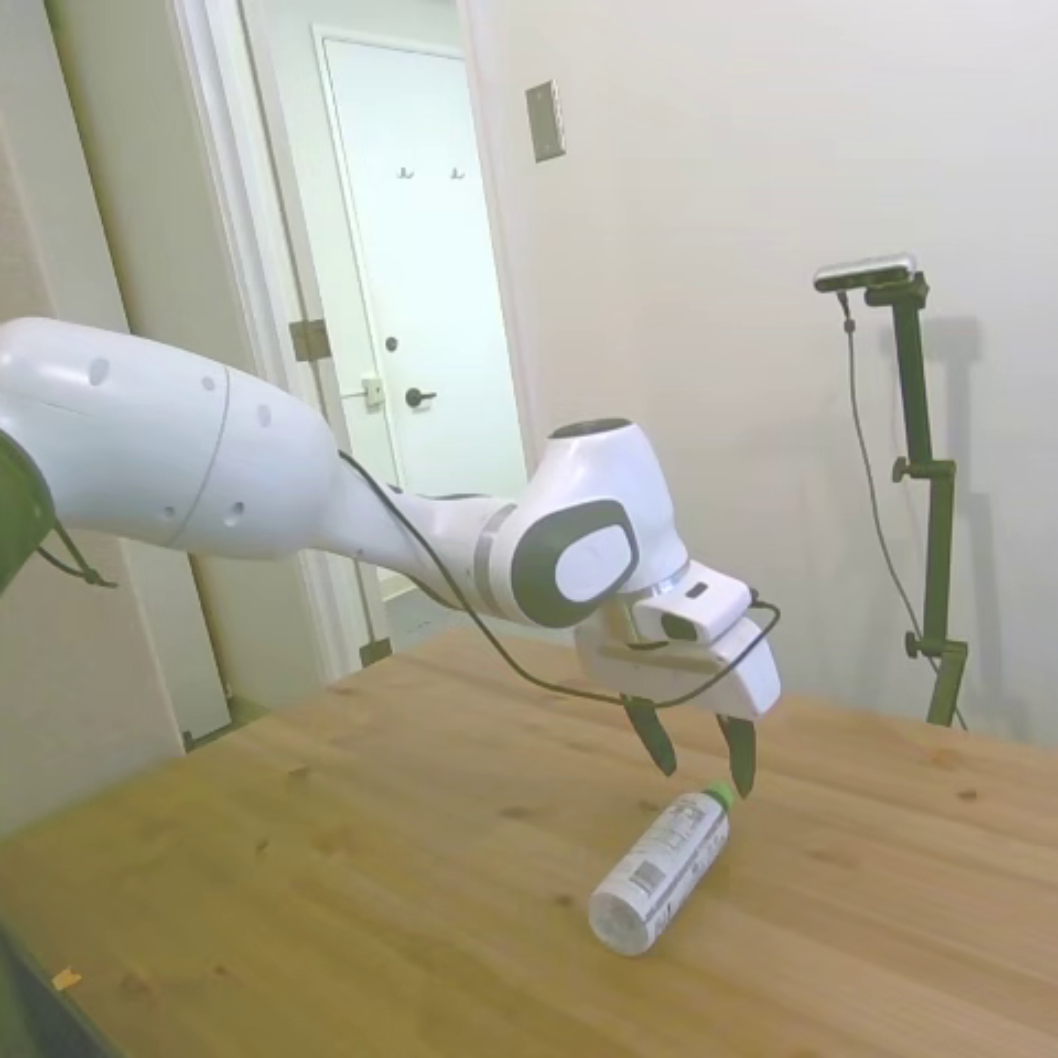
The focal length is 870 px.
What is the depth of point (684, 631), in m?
0.66
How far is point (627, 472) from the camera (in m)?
0.65
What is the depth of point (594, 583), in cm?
61.8
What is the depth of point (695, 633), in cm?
65.7
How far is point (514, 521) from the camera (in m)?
0.61
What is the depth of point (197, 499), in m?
0.45
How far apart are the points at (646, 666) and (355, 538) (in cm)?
26.9
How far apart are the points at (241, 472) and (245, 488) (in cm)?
0.9
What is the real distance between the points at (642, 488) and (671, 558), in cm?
6.4
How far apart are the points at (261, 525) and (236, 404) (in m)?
0.07
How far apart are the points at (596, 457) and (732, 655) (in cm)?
18.2
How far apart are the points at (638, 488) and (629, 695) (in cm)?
22.7
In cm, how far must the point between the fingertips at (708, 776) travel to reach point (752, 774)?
5.1
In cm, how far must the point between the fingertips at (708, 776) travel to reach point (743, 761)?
6.4
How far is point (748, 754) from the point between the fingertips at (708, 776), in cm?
6.5
